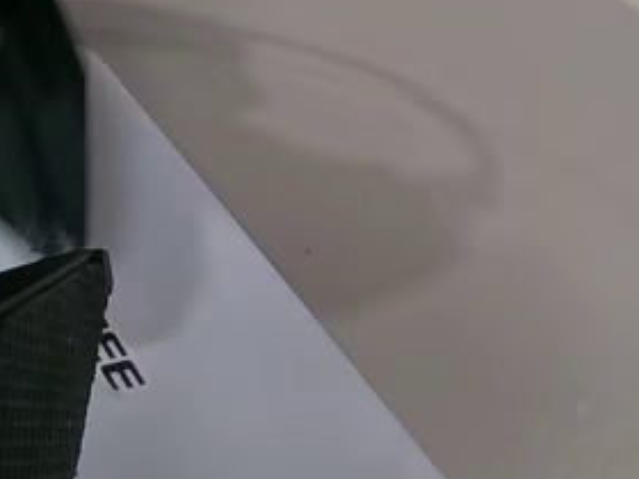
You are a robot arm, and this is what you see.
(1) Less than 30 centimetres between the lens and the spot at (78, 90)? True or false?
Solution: true
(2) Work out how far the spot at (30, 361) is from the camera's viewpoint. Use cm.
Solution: approximately 8 centimetres
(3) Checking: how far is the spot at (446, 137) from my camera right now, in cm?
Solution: approximately 30 centimetres
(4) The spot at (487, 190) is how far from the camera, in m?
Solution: approximately 0.28 metres
